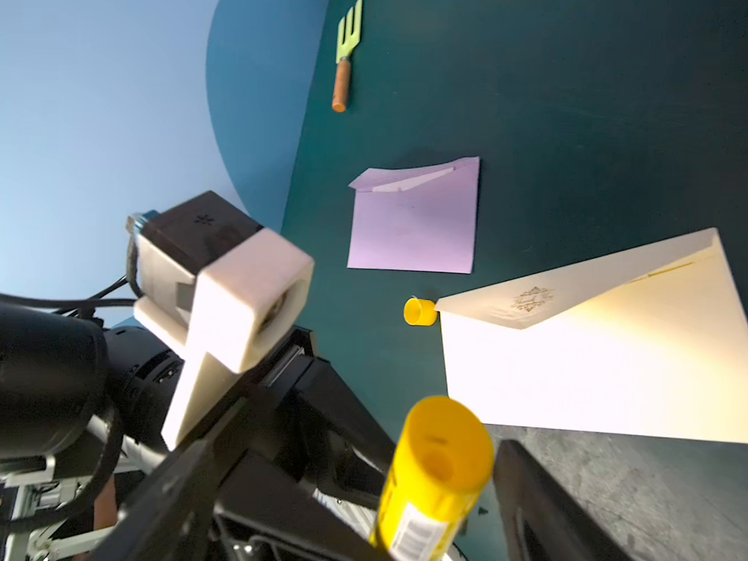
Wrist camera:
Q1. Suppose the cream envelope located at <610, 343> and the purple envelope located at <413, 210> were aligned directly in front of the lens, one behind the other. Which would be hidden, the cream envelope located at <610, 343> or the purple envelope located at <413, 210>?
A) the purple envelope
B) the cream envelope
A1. A) the purple envelope

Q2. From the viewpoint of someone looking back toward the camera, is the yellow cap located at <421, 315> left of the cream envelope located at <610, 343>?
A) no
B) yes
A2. A) no

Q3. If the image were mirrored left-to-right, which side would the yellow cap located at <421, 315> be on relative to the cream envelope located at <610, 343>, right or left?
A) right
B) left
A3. A) right

